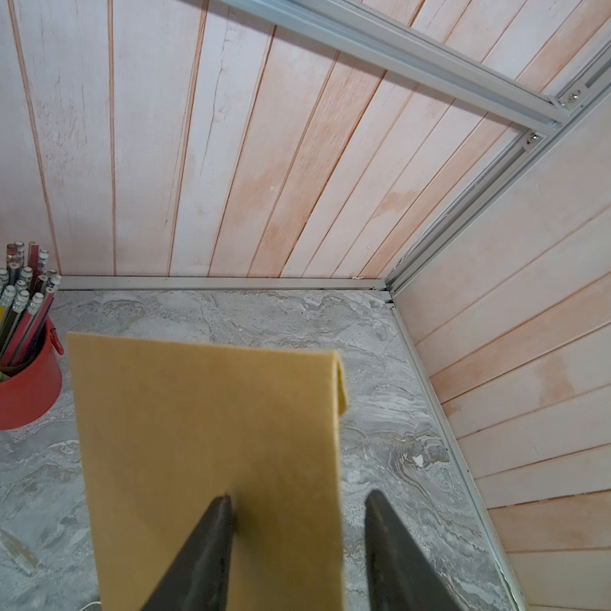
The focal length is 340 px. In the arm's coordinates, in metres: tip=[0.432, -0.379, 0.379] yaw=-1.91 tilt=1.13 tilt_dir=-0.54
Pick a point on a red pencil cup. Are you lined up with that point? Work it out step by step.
Red pencil cup: at (13, 401)
Where the gripper would land if it went straight down: (298, 506)
Error right in the image ~ -0.164 m
Error up in the image ~ 0.108 m
Image right, in the arm's axes = (cos(yaw), sin(yaw)) = (cos(-1.91), sin(-1.91)) = (-0.333, -0.943)
Image up, in the arm's axes = (-sin(yaw), cos(yaw)) = (0.943, -0.333)
Move = error right * image right + error up * image up = -0.164 * (-0.333, -0.943) + 0.108 * (0.943, -0.333) = (0.156, 0.119) m
Goal = tip + move = (0.432, -0.379) + (0.156, 0.119) = (0.588, -0.260) m
Distance to move = sqrt(0.156**2 + 0.119**2) = 0.196 m
Lined up (within 0.02 m)? 0.196 >= 0.02, so no
